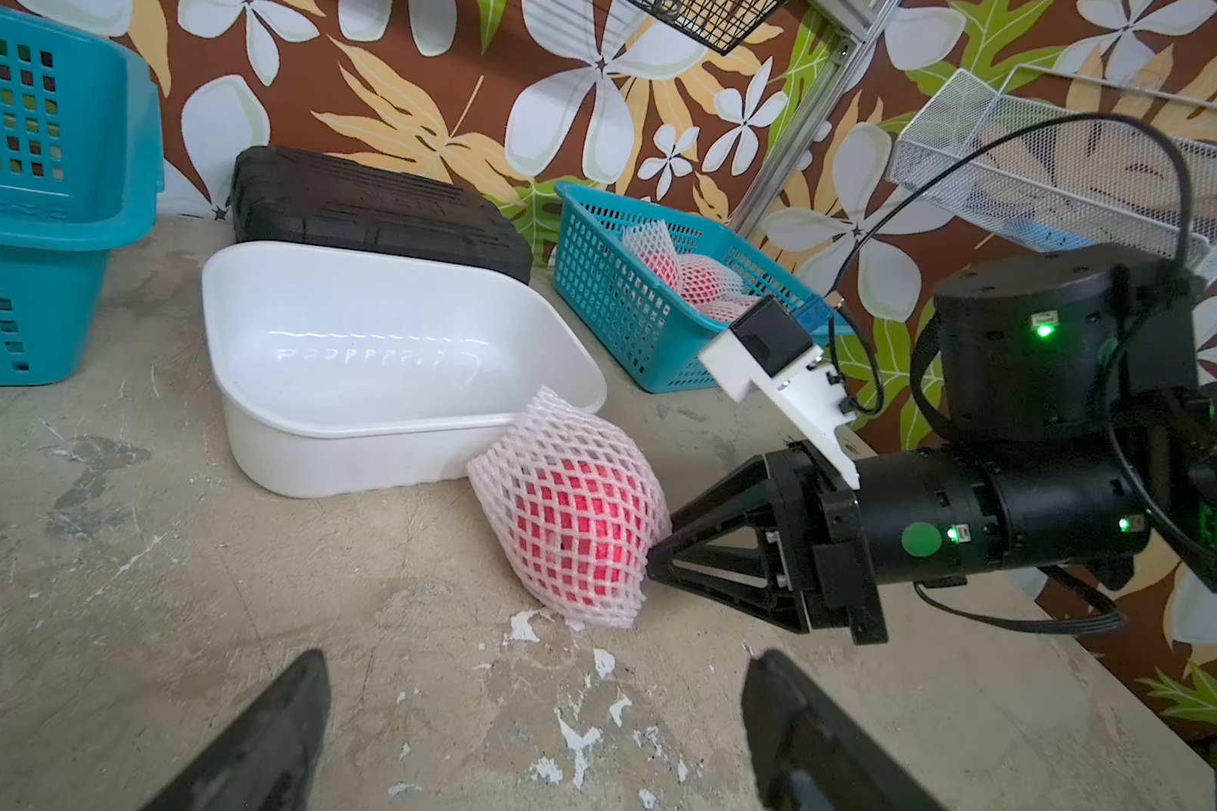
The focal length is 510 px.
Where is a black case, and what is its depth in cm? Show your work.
Pixel: (304, 195)
Edges: (231, 189), (516, 231)
Span in pixels = sqrt((516 - 231)^2 + (231 - 189)^2) = 288 px
True span: about 24.0 cm
Distance = focal length * true span / span in pixels = 510 * 24.0 / 288 = 42.5 cm
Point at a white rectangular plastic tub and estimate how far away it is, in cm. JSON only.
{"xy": [380, 360], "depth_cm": 38.6}
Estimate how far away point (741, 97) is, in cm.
68.9
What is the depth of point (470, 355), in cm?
43.6
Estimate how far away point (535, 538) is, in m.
0.273
